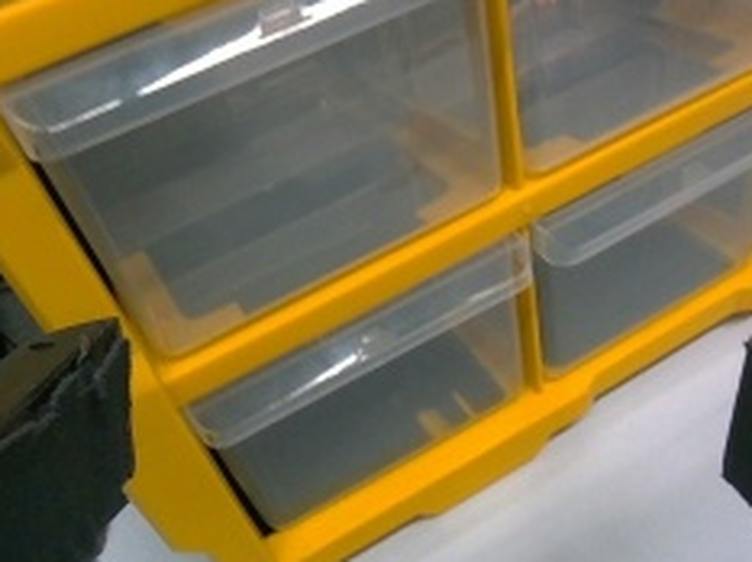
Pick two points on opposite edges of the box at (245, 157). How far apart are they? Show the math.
True size ~ 11.2 cm
Opposite edges: (78, 226), (488, 59)
Apparent size = sqrt((488 - 78)**2 + (226 - 59)**2) = 443 px
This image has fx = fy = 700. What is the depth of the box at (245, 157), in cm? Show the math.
Distance = focal length * true size / apparent size = 700 * 11.2 / 443 = 17.7 cm
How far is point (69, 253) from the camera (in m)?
0.156
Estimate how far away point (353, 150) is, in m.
0.182
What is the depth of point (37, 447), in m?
0.073
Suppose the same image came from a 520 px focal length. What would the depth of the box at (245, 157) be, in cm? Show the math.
Distance = focal length * true size / apparent size = 520 * 11.2 / 443 = 13.1 cm
